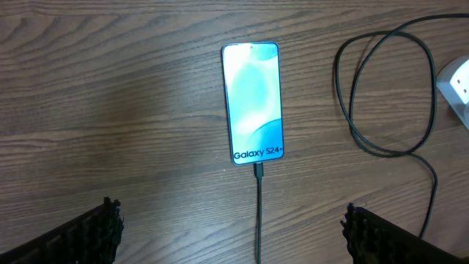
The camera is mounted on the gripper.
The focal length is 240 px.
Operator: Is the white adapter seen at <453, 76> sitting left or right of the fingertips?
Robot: right
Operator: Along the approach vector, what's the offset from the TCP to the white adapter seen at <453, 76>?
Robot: 29.5 cm
